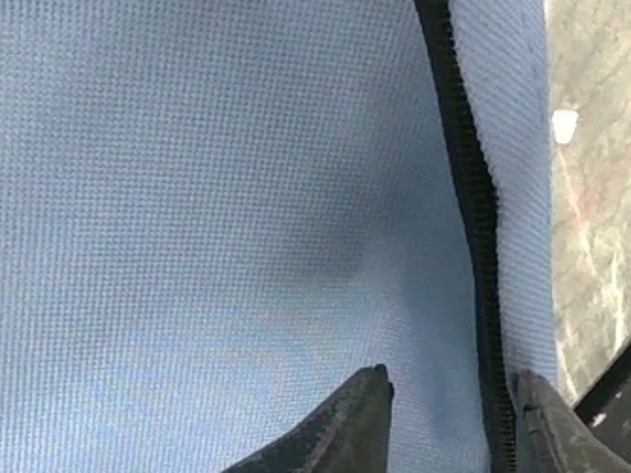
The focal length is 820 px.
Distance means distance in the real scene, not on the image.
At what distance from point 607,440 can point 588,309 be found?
5.0cm

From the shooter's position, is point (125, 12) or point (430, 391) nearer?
point (125, 12)

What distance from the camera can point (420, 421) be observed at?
0.629 ft

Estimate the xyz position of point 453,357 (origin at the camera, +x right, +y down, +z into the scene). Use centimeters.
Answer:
(3.3, 2.9, 19.0)

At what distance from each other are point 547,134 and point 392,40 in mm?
37

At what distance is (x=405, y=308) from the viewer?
18.9 centimetres

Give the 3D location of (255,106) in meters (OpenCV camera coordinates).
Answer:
(-0.011, -0.026, 0.170)

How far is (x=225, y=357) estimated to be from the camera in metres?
0.185

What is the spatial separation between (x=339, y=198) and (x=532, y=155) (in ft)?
0.145

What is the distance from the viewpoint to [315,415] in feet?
0.385

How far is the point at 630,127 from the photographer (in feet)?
0.771

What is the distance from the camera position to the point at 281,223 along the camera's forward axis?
0.179 meters

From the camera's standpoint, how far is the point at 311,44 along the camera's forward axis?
0.167 meters

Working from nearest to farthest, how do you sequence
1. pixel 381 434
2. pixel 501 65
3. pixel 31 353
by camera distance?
pixel 381 434 → pixel 501 65 → pixel 31 353

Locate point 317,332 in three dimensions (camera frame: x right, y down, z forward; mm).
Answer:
(1, 22, 188)

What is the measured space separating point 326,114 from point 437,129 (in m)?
0.024

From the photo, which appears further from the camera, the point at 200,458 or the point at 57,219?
the point at 200,458

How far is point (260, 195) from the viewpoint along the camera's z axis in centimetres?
17.7

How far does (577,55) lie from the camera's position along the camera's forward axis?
225 mm

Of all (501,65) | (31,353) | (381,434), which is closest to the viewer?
(381,434)

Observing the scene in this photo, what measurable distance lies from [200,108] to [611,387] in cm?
16.7

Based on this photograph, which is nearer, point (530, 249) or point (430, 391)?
point (530, 249)

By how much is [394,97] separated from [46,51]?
65mm
